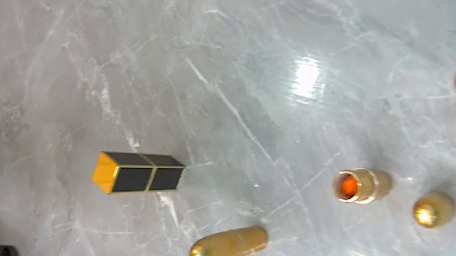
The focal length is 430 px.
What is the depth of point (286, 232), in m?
0.313
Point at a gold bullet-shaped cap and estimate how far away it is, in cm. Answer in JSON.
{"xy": [229, 244], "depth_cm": 28.2}
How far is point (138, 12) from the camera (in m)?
0.415
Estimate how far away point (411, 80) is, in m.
0.271
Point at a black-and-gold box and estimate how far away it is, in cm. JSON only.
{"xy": [128, 173], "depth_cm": 31.8}
